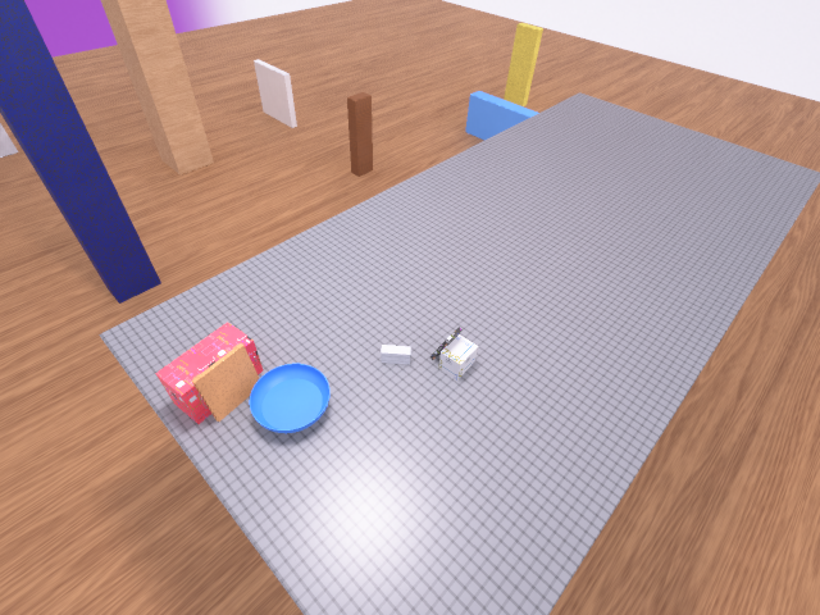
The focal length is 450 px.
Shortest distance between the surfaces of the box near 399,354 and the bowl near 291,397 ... 10 cm
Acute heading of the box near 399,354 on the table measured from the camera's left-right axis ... 3 deg
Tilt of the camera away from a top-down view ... 44 deg
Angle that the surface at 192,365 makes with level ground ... 0 deg
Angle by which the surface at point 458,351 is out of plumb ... 90 deg
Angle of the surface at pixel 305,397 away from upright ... 90 deg
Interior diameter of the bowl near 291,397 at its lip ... 12 cm
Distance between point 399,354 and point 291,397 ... 19 cm
